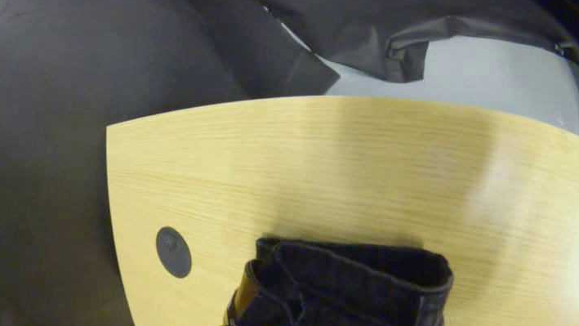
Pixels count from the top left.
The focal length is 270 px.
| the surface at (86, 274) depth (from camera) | 23.0 centimeters |
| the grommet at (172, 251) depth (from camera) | 21.9 centimeters |
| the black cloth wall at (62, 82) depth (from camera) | 21.8 centimeters |
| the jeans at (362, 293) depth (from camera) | 11.7 centimeters |
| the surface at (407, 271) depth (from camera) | 12.0 centimeters |
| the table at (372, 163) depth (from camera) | 14.3 centimeters |
